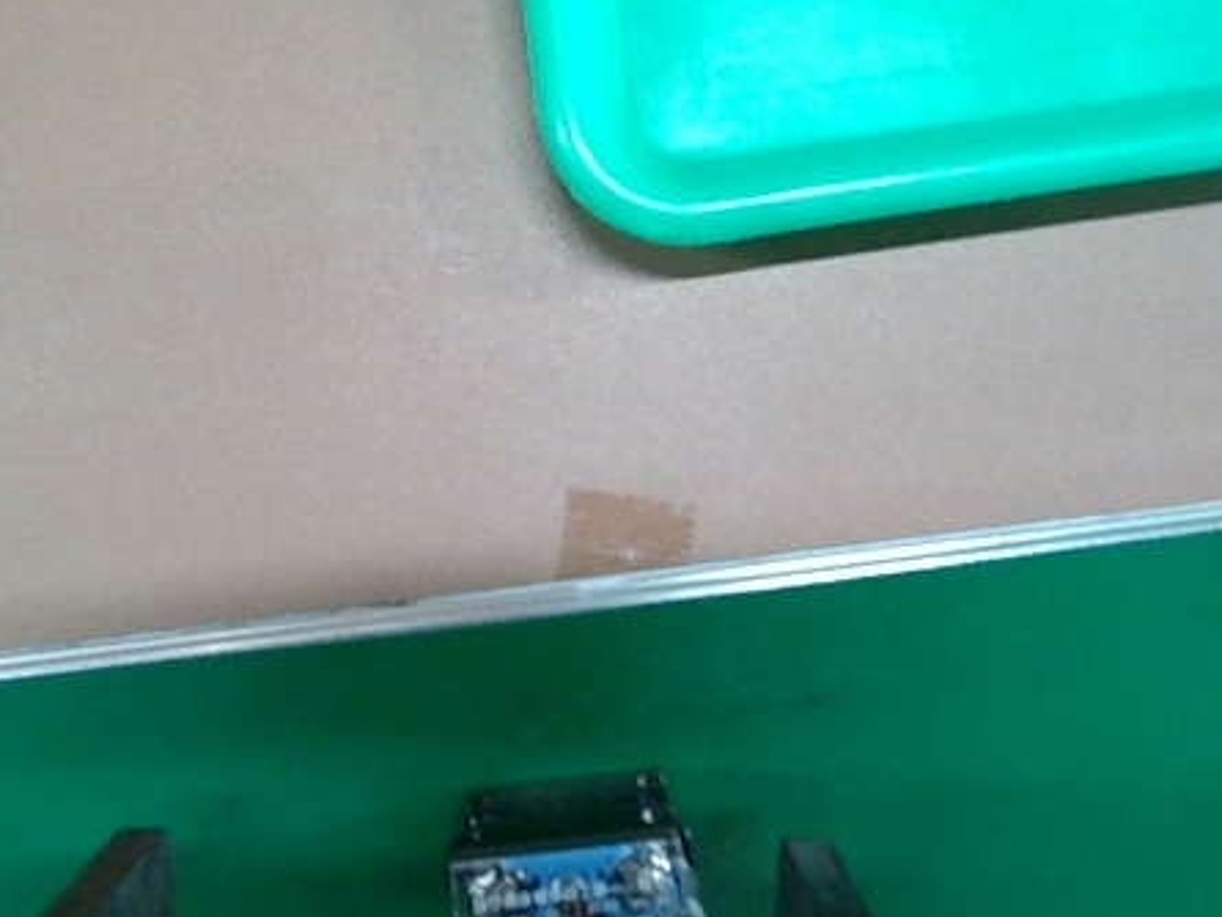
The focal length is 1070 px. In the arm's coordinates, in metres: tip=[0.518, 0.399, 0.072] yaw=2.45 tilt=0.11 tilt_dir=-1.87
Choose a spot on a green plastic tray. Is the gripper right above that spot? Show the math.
Green plastic tray: at (803, 20)
Spot straight below the gripper: (486, 864)
Gap right in the image: about 0.065 m
Gap up in the image: about 0.160 m
Image right, in the arm's axes = (cos(yaw), sin(yaw)) = (cos(2.45), sin(2.45)) = (-0.770, 0.638)
Image up, in the arm's axes = (-sin(yaw), cos(yaw)) = (-0.638, -0.770)
Move = gap right * image right + gap up * image up = 0.065 * (-0.770, 0.638) + 0.160 * (-0.638, -0.770) = (-0.152, -0.082) m
New position = tip + move = (0.518, 0.399) + (-0.152, -0.082) = (0.366, 0.317) m
Distance to move = sqrt((-0.152)^2 + (-0.082)^2) = 0.173 m
Lined up (within 0.02 m)? 0.173 >= 0.02, so no
